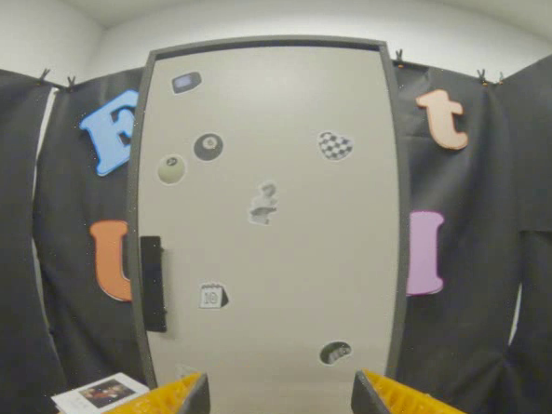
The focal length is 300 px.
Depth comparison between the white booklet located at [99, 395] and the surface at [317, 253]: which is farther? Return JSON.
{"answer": "white booklet located at [99, 395]"}
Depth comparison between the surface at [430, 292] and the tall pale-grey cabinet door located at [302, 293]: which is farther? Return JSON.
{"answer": "surface at [430, 292]"}
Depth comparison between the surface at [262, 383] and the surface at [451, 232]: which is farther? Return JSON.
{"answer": "surface at [451, 232]"}
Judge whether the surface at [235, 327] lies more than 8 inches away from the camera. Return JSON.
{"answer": true}
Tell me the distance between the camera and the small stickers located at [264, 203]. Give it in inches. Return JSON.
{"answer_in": 15.8}
